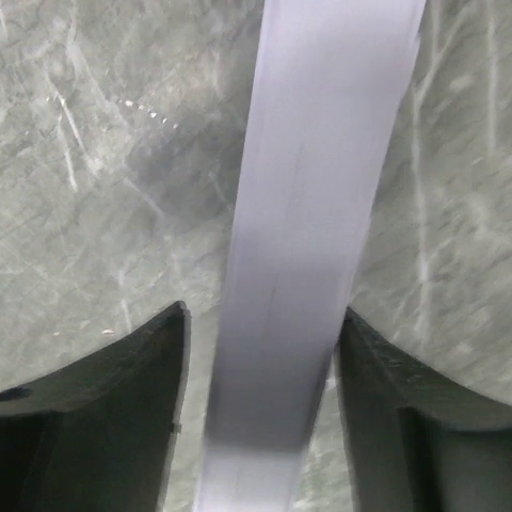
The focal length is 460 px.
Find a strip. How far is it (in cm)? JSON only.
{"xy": [337, 52], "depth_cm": 9.8}
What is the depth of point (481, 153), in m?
0.18
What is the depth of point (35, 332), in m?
0.20
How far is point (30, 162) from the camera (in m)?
0.17
